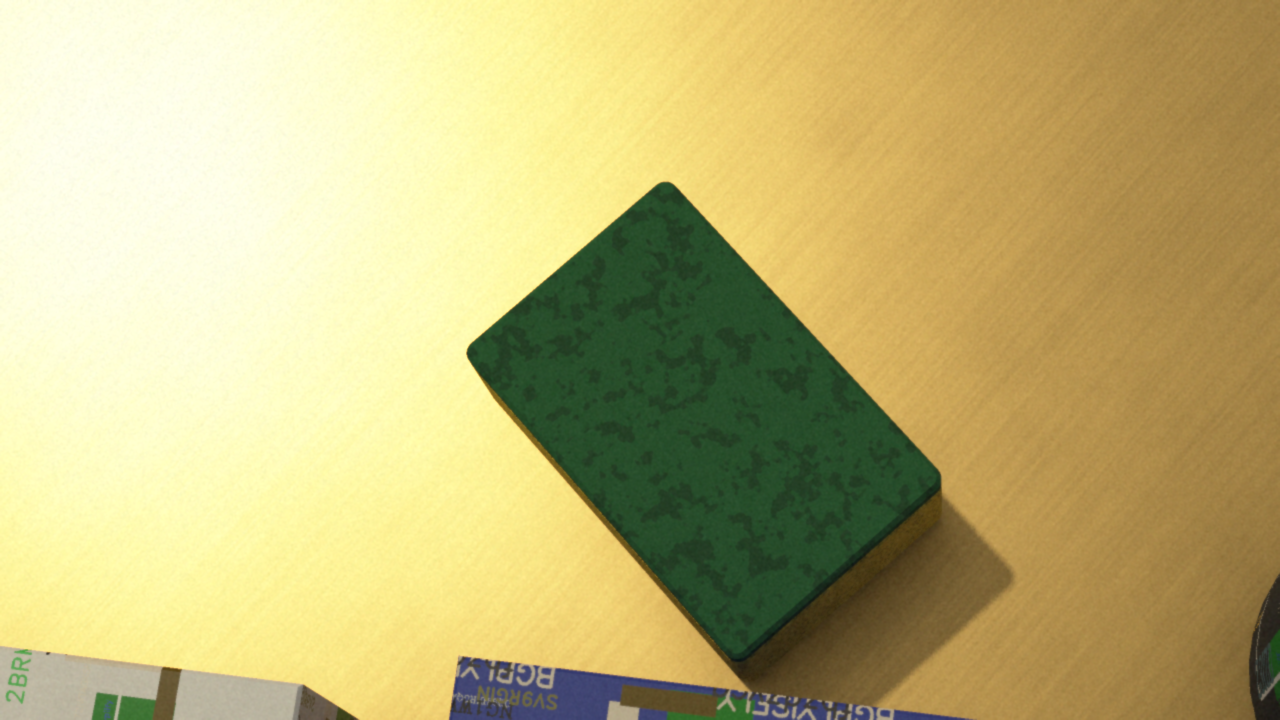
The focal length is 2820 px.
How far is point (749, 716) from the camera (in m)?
0.527
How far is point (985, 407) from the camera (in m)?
0.616
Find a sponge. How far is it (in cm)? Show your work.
Position in the image: (708, 430)
Endpoints: (565, 262), (854, 592)
Apparent span = √((854 - 565)² + (592 - 262)²) = 439 px
Real span ≈ 9.3 cm
Depth = focal length · real span / apparent span = 2820 · 9.3 / 439 = 59.7 cm
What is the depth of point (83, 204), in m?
0.650
